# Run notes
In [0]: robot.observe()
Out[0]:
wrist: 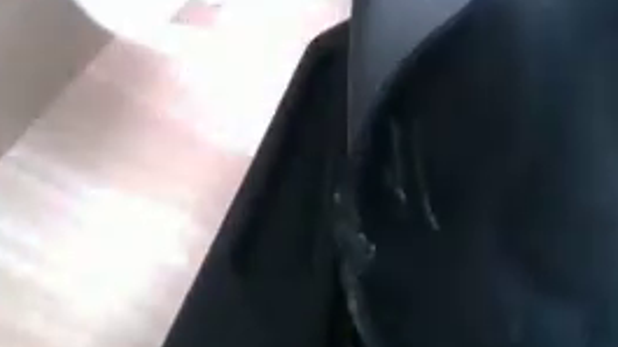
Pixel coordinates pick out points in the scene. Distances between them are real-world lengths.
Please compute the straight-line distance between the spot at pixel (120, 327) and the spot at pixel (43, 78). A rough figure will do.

Roughly 0.18 m

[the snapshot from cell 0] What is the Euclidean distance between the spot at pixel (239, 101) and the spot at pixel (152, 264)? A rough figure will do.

Roughly 0.14 m

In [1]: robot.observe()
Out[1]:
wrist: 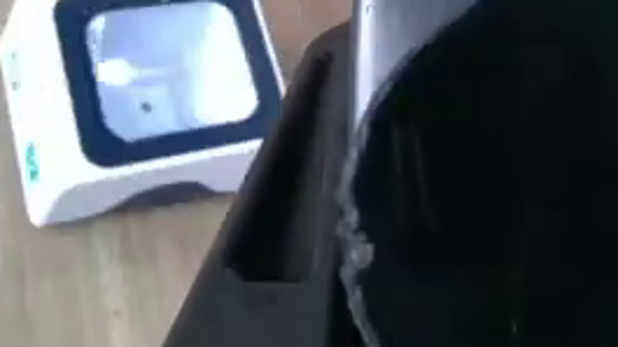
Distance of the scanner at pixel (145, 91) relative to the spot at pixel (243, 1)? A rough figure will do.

Roughly 0.07 m

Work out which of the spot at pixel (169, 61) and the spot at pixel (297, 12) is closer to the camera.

The spot at pixel (169, 61)

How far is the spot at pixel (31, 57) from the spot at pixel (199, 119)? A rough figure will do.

Roughly 0.08 m

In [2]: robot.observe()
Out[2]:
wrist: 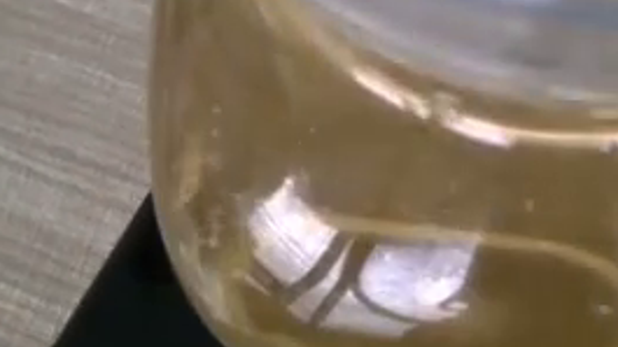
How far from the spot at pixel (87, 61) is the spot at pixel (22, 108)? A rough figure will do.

Roughly 0.02 m

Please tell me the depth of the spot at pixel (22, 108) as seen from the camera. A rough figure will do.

Roughly 0.22 m

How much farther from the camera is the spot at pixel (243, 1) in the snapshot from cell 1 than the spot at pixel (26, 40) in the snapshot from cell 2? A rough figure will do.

0.15 m

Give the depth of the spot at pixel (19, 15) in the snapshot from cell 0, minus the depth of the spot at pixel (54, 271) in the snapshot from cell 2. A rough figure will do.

0.26 m

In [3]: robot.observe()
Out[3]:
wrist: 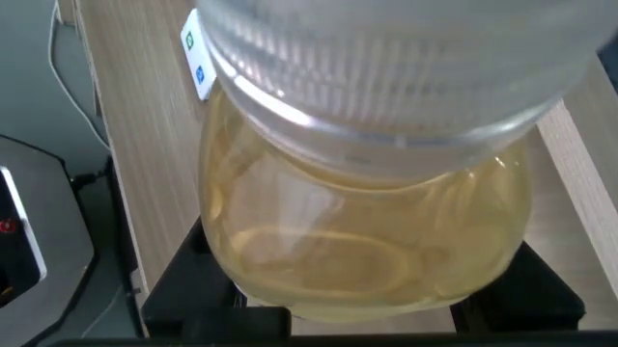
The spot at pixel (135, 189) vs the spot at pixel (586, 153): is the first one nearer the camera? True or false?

False

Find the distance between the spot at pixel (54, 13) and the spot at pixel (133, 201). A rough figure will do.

Roughly 1.10 m

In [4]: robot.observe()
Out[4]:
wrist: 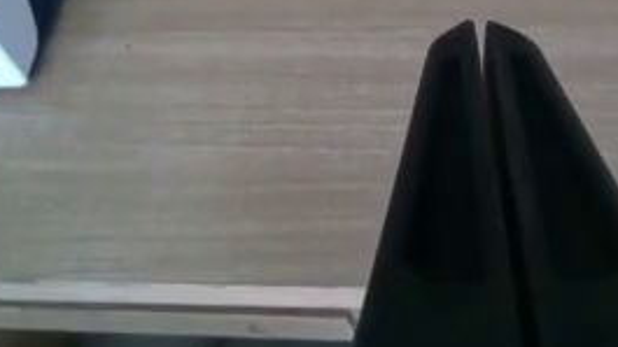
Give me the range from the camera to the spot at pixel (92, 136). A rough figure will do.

Roughly 0.40 m

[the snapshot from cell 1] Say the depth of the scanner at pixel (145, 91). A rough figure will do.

Roughly 0.35 m

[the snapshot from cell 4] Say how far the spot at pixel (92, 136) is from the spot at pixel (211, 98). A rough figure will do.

Roughly 0.06 m

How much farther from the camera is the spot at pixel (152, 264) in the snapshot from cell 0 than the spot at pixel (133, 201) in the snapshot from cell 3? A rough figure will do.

0.20 m

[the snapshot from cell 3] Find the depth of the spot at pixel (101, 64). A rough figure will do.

Roughly 0.35 m

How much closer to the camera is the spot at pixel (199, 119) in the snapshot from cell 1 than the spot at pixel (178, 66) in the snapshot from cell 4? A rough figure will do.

0.06 m

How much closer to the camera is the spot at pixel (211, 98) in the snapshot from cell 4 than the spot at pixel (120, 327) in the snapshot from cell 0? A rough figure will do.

0.10 m

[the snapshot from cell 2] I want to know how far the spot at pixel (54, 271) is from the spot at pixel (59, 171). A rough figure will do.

Roughly 0.03 m

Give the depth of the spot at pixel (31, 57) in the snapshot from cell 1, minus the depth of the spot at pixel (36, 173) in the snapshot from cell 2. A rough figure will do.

0.13 m

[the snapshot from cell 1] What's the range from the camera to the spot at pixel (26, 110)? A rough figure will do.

Roughly 0.35 m

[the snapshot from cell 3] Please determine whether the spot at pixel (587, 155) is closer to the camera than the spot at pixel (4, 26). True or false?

True

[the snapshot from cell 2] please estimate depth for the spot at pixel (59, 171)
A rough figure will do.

Roughly 0.22 m

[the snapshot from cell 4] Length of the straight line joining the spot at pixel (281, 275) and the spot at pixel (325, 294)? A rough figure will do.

Roughly 0.02 m

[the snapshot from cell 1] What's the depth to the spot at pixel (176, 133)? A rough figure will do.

Roughly 0.34 m

